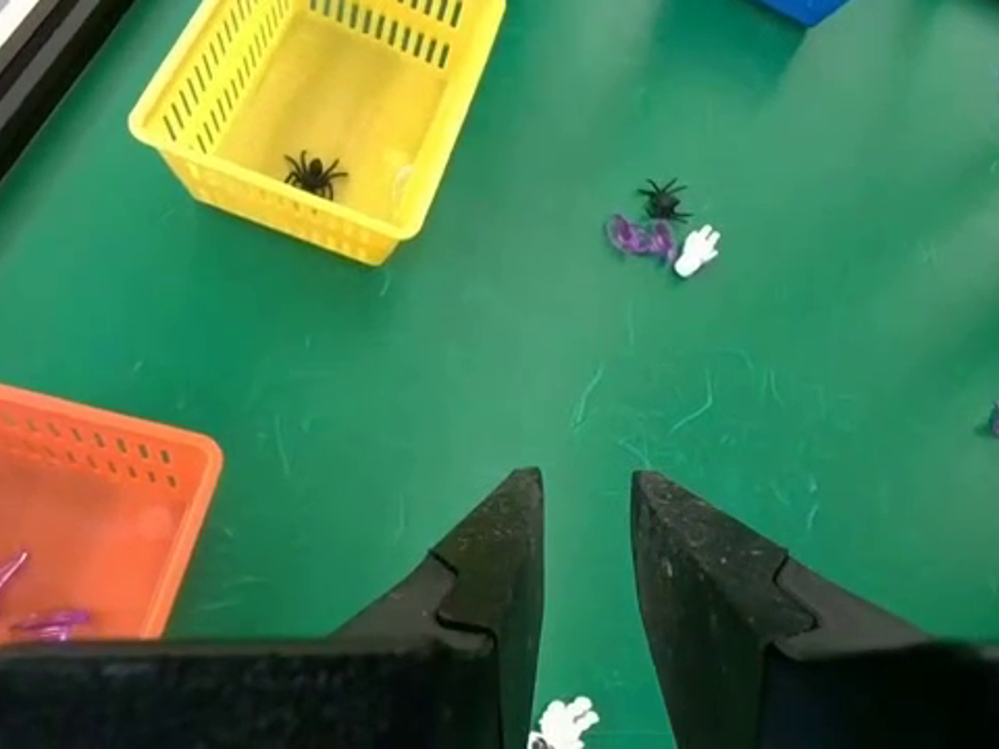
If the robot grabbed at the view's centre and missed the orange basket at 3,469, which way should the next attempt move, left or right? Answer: left
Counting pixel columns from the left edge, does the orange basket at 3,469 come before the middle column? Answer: yes
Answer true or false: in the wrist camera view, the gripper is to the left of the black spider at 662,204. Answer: true
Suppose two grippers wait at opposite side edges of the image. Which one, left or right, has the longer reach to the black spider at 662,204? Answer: left
